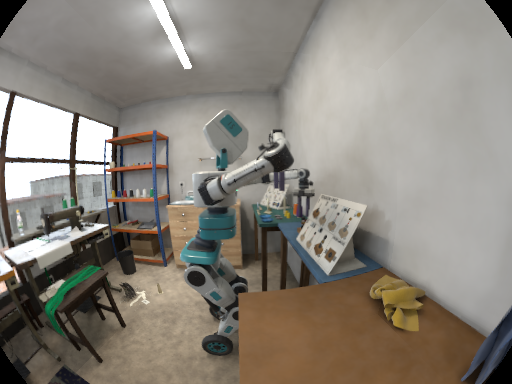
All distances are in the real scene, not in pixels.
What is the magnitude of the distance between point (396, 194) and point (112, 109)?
346.7 cm

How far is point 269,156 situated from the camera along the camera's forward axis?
568 millimetres

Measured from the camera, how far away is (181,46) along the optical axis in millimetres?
1155

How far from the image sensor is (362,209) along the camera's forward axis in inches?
23.54

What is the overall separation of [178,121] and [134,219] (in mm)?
1702

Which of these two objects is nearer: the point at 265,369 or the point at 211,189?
the point at 265,369

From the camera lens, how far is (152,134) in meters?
2.058

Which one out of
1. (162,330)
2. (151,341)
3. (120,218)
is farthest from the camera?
(120,218)

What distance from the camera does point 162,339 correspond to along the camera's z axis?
905 mm

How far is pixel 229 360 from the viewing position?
80.9 centimetres

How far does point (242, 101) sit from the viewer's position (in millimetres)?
2409

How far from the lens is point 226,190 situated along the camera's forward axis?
0.650 meters

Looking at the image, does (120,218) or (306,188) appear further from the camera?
(120,218)

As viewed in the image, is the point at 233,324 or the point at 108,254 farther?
the point at 108,254

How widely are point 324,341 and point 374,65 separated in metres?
0.996

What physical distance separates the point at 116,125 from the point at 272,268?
3.266 m

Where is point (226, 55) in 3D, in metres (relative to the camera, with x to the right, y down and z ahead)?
(-0.304, -1.409, 1.468)

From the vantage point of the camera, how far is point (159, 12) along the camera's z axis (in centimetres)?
66.9

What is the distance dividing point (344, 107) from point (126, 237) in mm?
3376

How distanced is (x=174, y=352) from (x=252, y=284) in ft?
3.703

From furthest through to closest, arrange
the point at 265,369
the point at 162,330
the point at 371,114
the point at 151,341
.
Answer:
the point at 162,330 > the point at 151,341 > the point at 371,114 > the point at 265,369

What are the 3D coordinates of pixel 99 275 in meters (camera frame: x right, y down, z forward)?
(-1.116, 0.595, 0.838)

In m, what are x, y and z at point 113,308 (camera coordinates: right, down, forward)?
(-1.107, 0.905, 0.872)
